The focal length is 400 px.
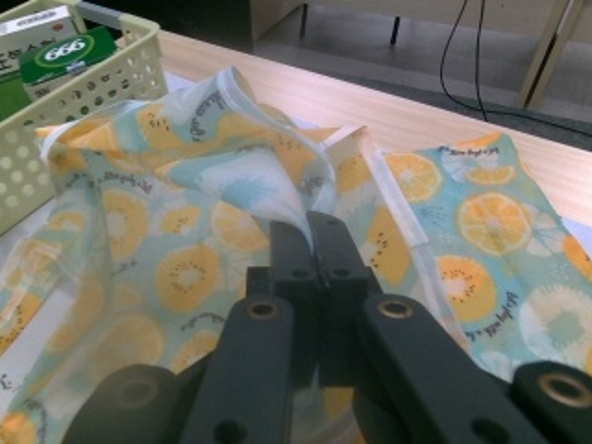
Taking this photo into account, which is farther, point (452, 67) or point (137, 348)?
point (452, 67)

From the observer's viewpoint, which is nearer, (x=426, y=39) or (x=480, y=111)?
(x=480, y=111)

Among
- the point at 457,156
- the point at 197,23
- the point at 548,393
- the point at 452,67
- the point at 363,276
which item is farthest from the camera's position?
the point at 452,67

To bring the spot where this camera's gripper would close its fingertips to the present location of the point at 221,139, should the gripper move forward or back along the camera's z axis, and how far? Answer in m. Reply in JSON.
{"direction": "forward", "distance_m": 0.039}

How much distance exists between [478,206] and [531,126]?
123.8 cm

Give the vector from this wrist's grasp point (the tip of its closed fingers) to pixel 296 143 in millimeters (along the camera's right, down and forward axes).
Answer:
(-1, -36, 39)

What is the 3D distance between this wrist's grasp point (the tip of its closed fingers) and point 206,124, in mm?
65

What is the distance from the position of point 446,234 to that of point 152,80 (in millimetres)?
295

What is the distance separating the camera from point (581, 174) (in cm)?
33.5

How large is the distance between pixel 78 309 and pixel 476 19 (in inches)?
55.31

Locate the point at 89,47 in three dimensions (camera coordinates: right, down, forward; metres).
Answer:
(-0.184, -0.156, 0.344)

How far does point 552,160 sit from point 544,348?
0.617 ft

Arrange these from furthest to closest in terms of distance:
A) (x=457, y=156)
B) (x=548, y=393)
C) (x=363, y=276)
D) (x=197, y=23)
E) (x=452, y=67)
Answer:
(x=452, y=67) → (x=197, y=23) → (x=457, y=156) → (x=363, y=276) → (x=548, y=393)

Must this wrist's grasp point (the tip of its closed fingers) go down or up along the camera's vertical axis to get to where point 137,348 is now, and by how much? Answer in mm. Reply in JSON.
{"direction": "down", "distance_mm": 68}

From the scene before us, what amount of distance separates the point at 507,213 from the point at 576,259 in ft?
0.16

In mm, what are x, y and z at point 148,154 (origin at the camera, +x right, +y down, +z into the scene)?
(-59, -27, 157)

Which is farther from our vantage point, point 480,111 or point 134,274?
point 480,111

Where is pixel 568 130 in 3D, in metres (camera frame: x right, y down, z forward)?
(0.842, -0.284, 1.301)

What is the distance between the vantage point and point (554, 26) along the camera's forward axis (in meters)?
1.18

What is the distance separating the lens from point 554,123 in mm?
1326

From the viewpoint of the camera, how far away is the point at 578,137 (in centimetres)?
128.0

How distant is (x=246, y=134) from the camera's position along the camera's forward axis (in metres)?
0.15

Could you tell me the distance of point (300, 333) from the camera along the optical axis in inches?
3.13

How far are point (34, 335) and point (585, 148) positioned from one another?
4.791 feet

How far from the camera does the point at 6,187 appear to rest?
0.989 ft

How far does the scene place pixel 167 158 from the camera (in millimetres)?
157

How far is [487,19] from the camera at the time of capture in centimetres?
125.8
